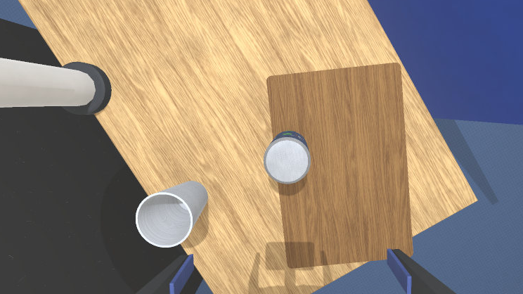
[INFO] claw tip to the cup distance: 42.4 cm.
[INFO] the point at <363, 173> horizontal side vs hand: Right.
[INFO] the can forward distance from tips along the tool axis: 26.5 cm.
[INFO] the point at <155, 239> left-right offset from the fingertips: Left 19.9 cm.
[INFO] the point at <363, 173> distance to camera: 51.9 cm.
[INFO] sideways and up-down end effector shift to the can: Left 0.2 cm, up 0.3 cm.
